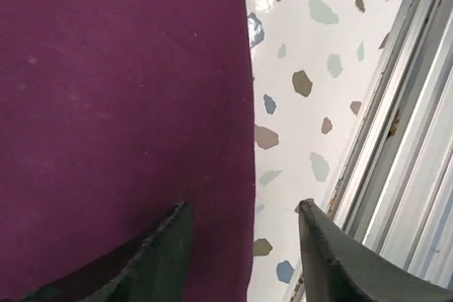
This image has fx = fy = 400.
Question: How far is it from the fingertips to the maroon cloth at (95,76)?
Answer: 89 millimeters.

